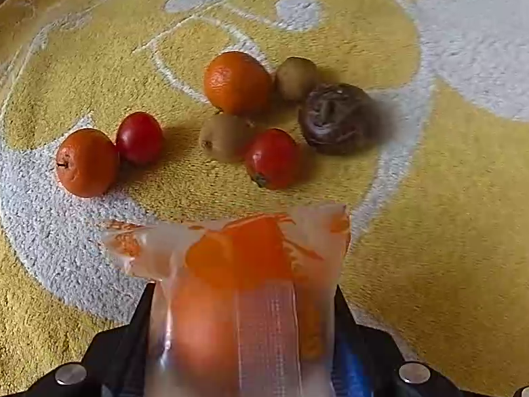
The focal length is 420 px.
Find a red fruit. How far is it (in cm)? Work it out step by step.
Location: (140, 140)
Edge pixels: (139, 112), (139, 165)
Size in pixels = 165 - 112 = 53 px
Real size: about 3.1 cm
Depth = focal length * real size / size in pixels = 420 * 3.1 / 53 = 24.6 cm
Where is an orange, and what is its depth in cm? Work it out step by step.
Location: (237, 84)
Edge pixels: (204, 76), (271, 91)
Size in pixels = sqrt((271 - 204)^2 + (91 - 76)^2) = 69 px
Real size: about 3.7 cm
Depth = focal length * real size / size in pixels = 420 * 3.7 / 69 = 22.5 cm
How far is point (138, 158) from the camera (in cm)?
23.4
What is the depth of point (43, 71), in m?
0.318
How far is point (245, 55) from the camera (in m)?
0.220
